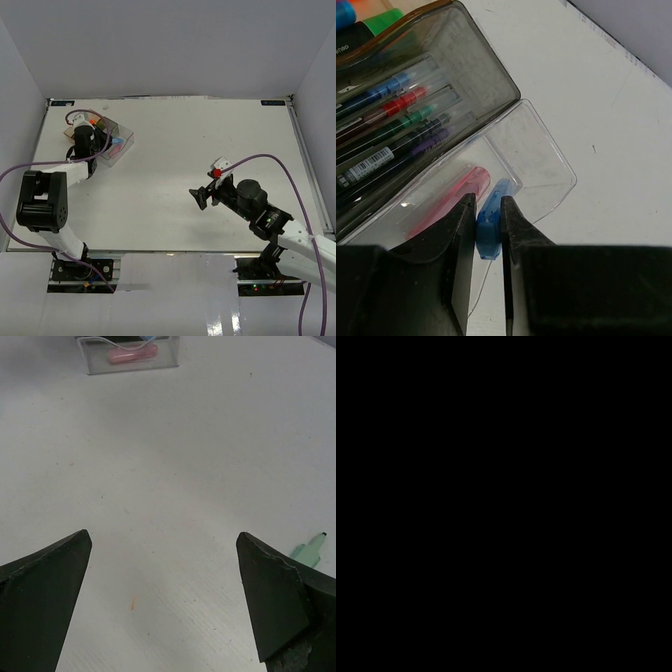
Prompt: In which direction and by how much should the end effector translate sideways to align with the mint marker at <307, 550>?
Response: 16 cm right.

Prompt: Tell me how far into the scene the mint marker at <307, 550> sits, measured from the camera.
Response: Around 31 cm.

